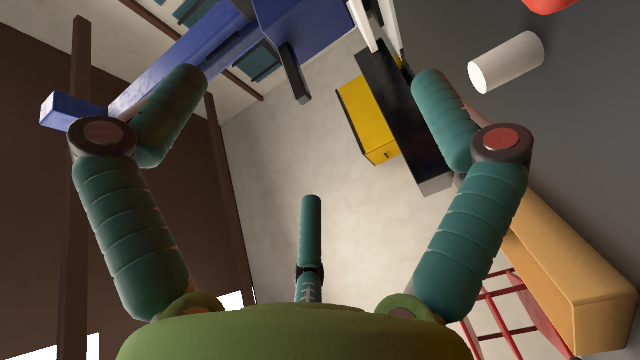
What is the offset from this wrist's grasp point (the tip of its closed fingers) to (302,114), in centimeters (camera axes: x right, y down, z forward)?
(-39.8, -148.2, 550.3)

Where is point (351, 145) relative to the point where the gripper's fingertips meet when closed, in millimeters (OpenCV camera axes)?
(641, -672, 4814)

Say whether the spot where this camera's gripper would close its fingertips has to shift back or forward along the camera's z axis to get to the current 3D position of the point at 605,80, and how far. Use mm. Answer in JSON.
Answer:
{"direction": "forward", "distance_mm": 51}

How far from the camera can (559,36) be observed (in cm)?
19.9

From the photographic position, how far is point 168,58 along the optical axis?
110.8 centimetres

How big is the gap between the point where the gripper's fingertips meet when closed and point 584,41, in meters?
0.220

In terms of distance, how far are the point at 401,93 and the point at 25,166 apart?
179.76 inches

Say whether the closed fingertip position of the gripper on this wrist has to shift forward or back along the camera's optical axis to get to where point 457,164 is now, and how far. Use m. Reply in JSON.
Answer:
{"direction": "back", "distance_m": 0.052}

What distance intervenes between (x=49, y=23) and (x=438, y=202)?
258.07 inches

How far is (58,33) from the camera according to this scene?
376.3cm

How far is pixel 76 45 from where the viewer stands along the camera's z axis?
3.020 meters

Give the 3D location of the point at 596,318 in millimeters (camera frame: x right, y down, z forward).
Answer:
(322, 161, 285)

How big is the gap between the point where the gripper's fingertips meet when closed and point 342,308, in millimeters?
90

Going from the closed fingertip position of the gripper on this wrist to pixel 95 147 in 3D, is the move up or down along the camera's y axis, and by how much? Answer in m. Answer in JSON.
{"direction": "down", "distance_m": 0.017}

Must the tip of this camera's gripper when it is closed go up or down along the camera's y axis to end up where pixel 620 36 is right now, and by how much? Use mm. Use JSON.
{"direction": "up", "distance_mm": 66}

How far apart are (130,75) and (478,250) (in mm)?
6284

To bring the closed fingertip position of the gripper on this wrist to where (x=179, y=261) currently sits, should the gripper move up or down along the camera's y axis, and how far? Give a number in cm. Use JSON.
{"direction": "down", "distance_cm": 4.5}

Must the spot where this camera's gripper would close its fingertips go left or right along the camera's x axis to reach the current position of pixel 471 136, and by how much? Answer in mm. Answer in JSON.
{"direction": "right", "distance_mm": 49}

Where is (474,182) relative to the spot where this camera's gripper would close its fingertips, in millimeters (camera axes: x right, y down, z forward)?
(45, 25, -64)

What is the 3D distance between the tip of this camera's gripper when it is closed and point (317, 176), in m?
5.031
